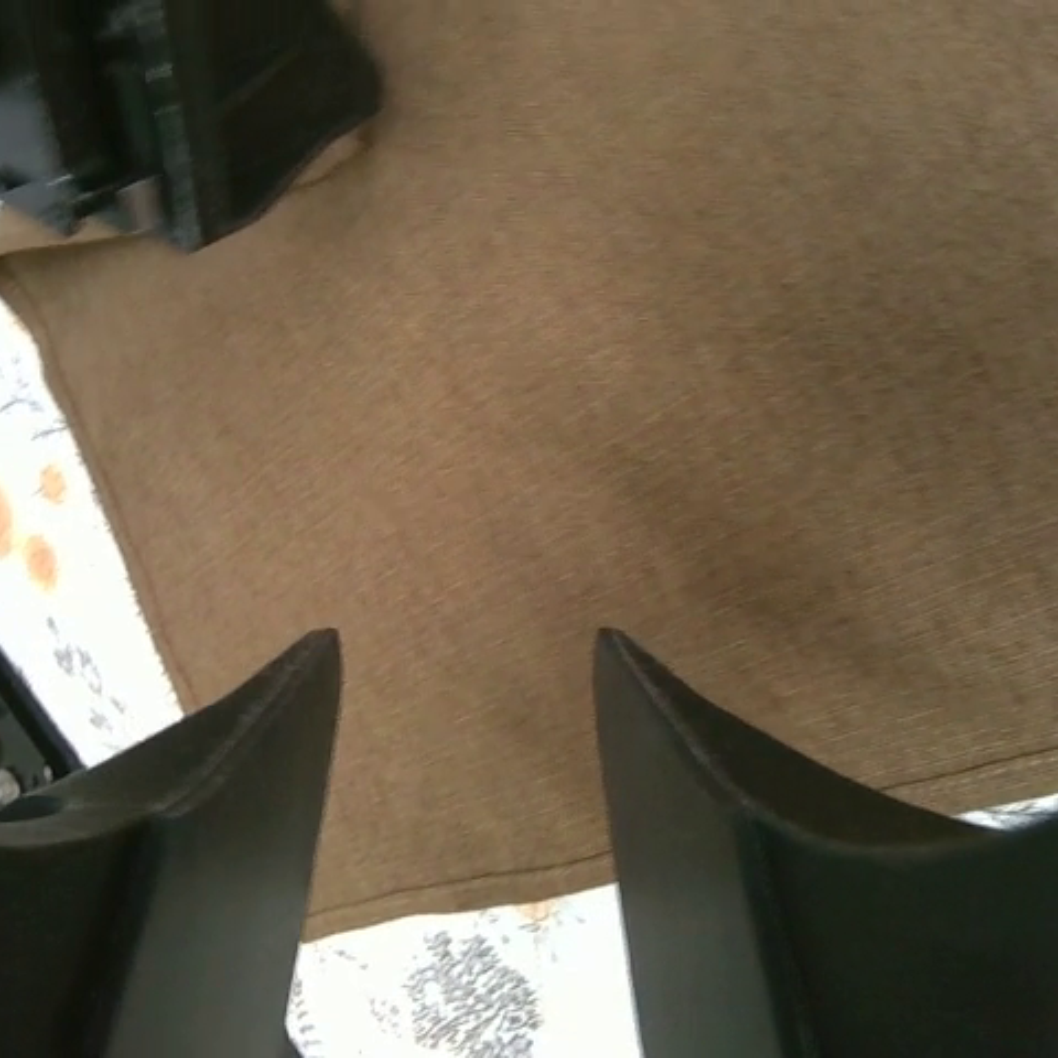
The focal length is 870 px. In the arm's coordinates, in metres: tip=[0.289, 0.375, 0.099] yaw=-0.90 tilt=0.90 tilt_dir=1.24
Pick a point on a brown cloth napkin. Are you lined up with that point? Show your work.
Brown cloth napkin: pixel (732, 331)
Spot straight below the gripper: (650, 576)
Gap right in the image ~ 0.019 m
Gap up in the image ~ 0.058 m
Image right, in the arm's axes = (cos(yaw), sin(yaw)) = (cos(-0.90), sin(-0.90)) = (0.622, -0.783)
Image up, in the arm's axes = (-sin(yaw), cos(yaw)) = (0.783, 0.622)
Move = gap right * image right + gap up * image up = 0.019 * (0.622, -0.783) + 0.058 * (0.783, 0.622) = (0.057, 0.021) m
Target = tip + move = (0.289, 0.375) + (0.057, 0.021) = (0.346, 0.396) m
Distance to move = sqrt(0.057**2 + 0.021**2) = 0.061 m
Lined up (within 0.02 m)? 0.061 >= 0.02, so no
